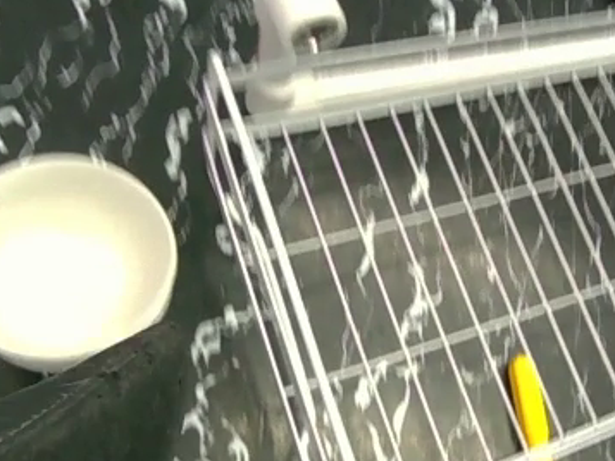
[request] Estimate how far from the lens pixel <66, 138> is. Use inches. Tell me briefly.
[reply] The camera is separated from pixel <66, 138> by 20.8 inches.
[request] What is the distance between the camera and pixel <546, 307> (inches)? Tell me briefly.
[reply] The distance between the lens and pixel <546, 307> is 20.8 inches.
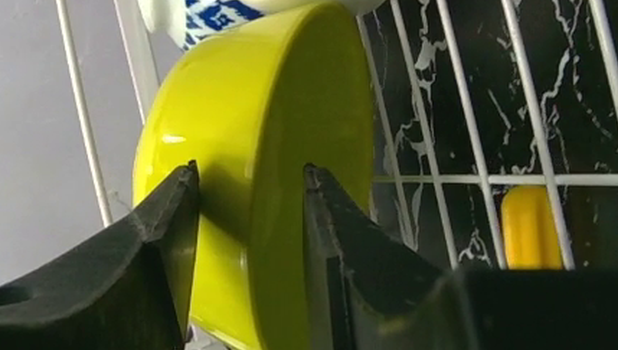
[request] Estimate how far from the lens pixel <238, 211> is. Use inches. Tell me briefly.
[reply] The camera is separated from pixel <238, 211> by 5.9 inches.
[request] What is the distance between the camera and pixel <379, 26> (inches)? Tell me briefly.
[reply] The distance between the lens and pixel <379, 26> is 11.8 inches.
